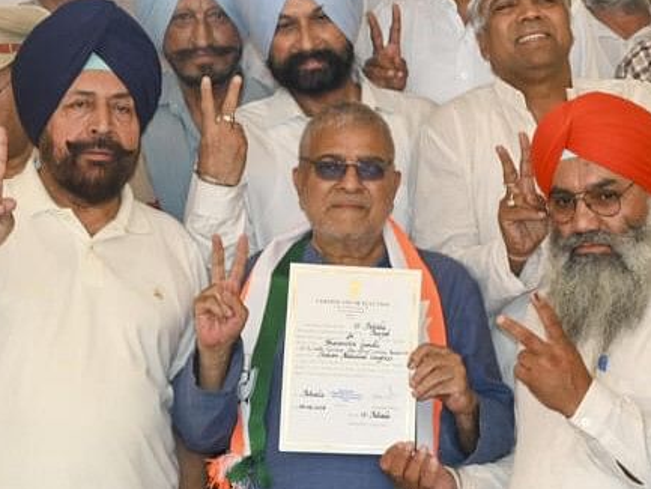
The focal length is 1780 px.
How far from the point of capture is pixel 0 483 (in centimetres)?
431

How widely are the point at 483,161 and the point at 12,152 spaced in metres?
1.44

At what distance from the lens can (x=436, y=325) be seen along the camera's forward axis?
4.66m

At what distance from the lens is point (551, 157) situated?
15.1 feet

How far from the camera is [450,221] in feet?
16.6

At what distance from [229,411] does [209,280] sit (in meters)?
0.44

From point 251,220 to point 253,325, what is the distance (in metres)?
0.66

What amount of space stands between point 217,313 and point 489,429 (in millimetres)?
783

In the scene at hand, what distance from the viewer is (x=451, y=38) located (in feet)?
19.6

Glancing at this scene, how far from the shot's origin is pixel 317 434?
4.52 m

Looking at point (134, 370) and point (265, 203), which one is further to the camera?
point (265, 203)

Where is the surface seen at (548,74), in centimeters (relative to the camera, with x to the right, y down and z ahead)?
(65, -50, 524)

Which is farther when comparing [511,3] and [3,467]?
[511,3]

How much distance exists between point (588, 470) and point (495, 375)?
505 millimetres

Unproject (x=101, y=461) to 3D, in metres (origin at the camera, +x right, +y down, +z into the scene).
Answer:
(-0.55, 0.53, 4.39)

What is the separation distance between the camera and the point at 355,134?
4.78m

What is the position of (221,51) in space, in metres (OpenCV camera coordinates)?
(-0.33, -0.61, 5.62)

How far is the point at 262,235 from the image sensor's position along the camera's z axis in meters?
5.27

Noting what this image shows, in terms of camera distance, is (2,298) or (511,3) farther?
(511,3)

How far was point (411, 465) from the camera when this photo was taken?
4.44 metres

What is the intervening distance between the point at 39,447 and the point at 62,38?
1084 millimetres
